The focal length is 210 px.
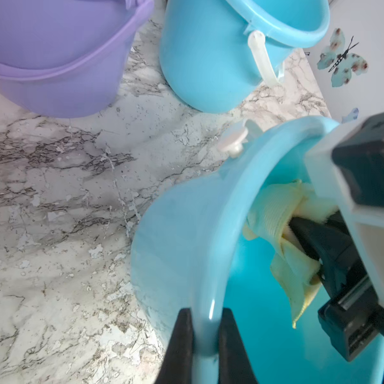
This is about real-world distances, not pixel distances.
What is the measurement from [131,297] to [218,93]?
0.29 m

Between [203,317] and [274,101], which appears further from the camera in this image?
[274,101]

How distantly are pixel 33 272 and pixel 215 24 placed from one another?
0.31m

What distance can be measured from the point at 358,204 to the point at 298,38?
214 mm

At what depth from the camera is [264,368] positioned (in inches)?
7.03

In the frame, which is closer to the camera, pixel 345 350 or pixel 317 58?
pixel 345 350

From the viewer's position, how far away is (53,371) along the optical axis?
21.0 centimetres

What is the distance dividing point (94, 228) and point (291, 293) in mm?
218

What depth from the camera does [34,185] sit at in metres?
0.25

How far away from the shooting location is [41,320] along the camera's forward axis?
0.712 feet

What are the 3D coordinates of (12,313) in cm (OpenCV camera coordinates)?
(-17.1, 10.9, 21.0)

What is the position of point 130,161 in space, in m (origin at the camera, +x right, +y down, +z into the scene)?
(-0.085, -0.039, 0.301)

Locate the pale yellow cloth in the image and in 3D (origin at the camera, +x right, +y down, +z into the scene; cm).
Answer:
(279, 223), at (6.8, 2.3, 16.3)

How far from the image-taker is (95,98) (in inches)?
10.00

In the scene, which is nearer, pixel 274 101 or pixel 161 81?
pixel 161 81

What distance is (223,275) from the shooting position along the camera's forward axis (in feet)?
0.26

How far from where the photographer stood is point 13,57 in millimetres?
182

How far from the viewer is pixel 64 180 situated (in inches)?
10.28
